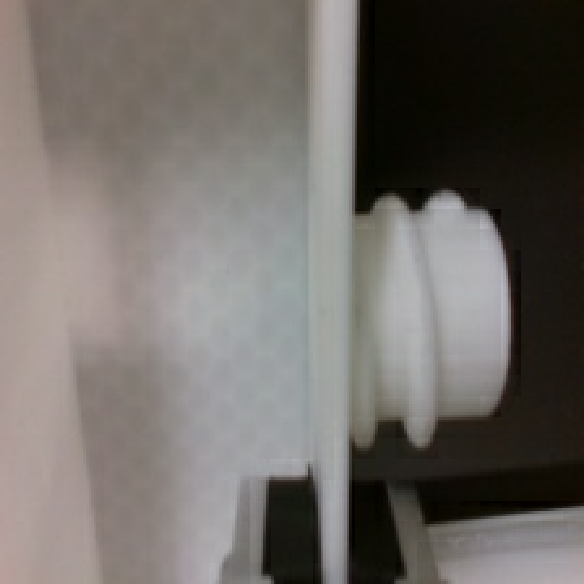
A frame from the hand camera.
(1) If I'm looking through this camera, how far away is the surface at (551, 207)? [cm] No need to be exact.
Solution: 11 centimeters
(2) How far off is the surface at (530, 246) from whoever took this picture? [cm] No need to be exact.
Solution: 12 centimeters
